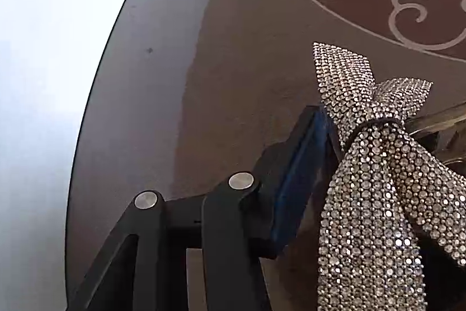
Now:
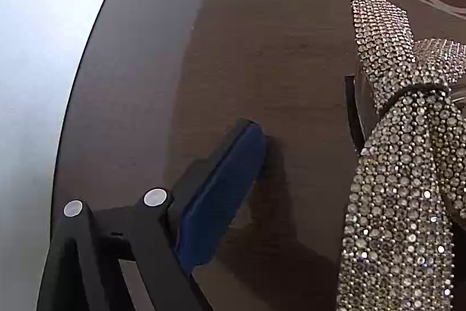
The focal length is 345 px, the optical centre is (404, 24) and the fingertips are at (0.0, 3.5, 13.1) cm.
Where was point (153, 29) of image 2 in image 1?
[148, 88]
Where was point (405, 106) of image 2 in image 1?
[362, 140]
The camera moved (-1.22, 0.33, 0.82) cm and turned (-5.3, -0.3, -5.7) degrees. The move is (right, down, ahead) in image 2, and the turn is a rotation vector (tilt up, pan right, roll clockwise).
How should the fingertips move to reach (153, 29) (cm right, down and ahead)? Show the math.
In image 1: (148, 88)
Lens distortion: too large to triangulate
Estimated depth ≈ 14.3 cm
Right of the camera ≈ -13.0 cm
Down from the camera ≈ 0.2 cm
From the fingertips = (right, down, depth) - fingertips = (-13.0, 0.2, 14.3) - (0.0, 3.5, 13.1) = (-13.0, -3.3, 1.2) cm
If I closed now, would that point be between the fingertips? no
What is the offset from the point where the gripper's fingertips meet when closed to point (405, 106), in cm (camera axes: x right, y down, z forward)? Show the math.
In image 1: (362, 140)
Lens distortion: small
Corrected for the turn = (362, 140) rotated by (5.3, 0.3, 5.7) degrees = (355, 101)
Shift in x = 355 - 405 = -50 px
Pixels from centre = 355 - 404 = -49 px
Depth = (focal length × move right - pixels from centre × move ahead) / shift = (345 × (-1.22) - (-49) × 0.82) / (-50) = (-420.9 - (-40.18)) / (-50) = -380.72 / (-50) = 7.6 cm
Right of the camera = (x - centre x) × depth / focal length = (405 - 404) × 7.6 / 345 = 0.0 cm
Down from the camera = (y - centre y) × depth / focal length = (106 - 24) × 7.6 / 345 = 1.8 cm
From the fingertips = (right, down, depth) - fingertips = (0.0, 1.8, 7.6) - (0.0, 3.5, 13.1) = (0.0, -1.7, -5.5) cm
If I closed now, would that point be between the fingertips? no
